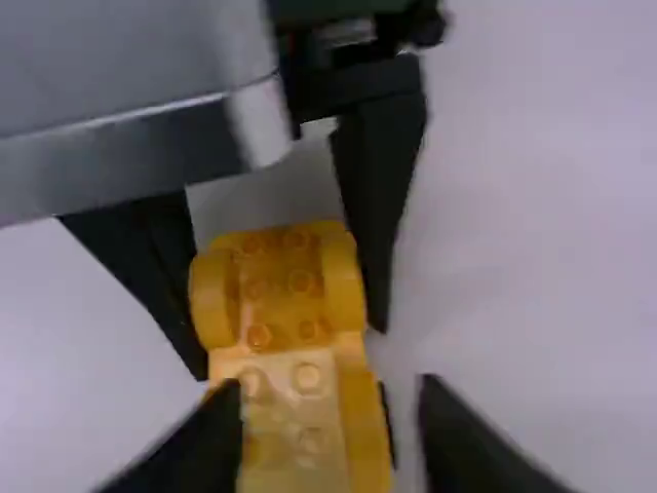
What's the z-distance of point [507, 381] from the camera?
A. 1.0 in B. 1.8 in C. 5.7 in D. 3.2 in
C. 5.7 in
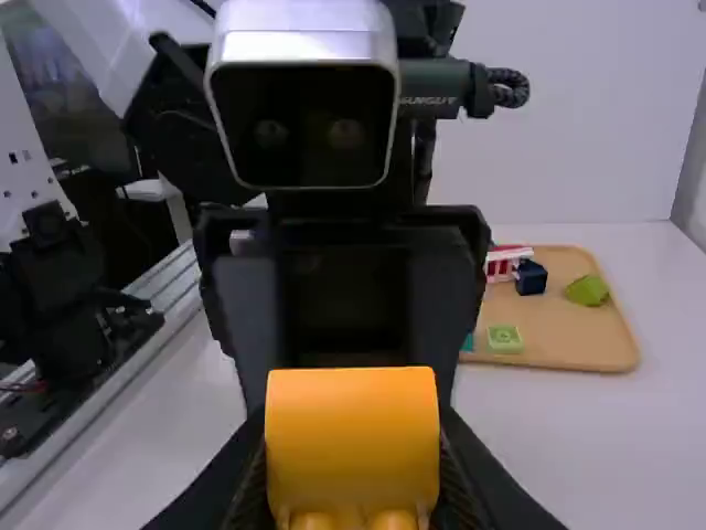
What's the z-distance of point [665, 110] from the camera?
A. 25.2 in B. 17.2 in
A. 25.2 in
